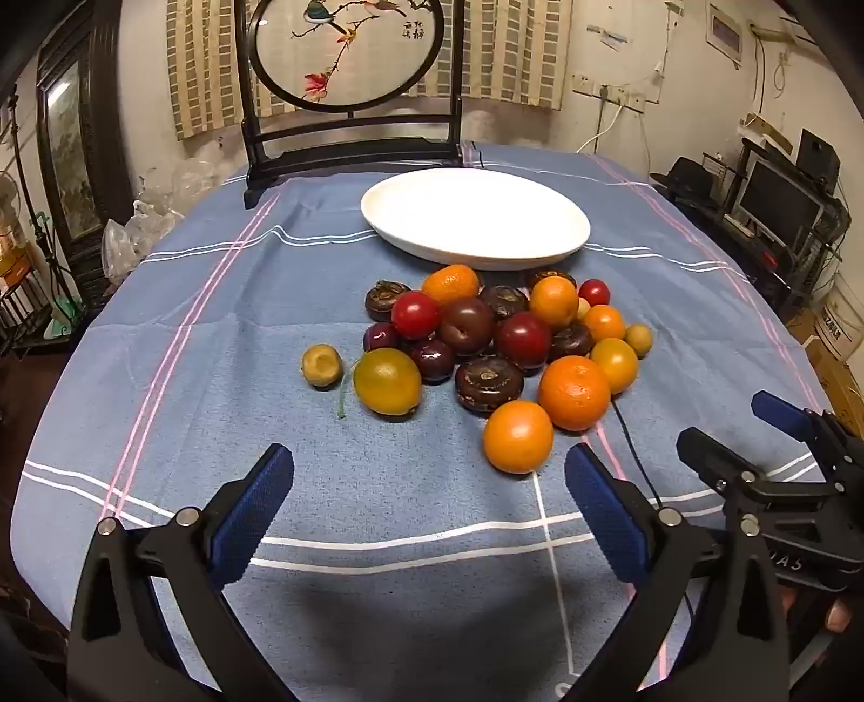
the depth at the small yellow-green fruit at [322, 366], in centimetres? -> 20.1 cm
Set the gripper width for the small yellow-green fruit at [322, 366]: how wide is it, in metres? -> 0.027 m
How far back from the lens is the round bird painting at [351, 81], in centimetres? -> 37.6 cm
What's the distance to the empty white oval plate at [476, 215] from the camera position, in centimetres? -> 37.7 cm
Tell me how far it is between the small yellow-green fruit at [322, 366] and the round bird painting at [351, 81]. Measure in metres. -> 0.470 m
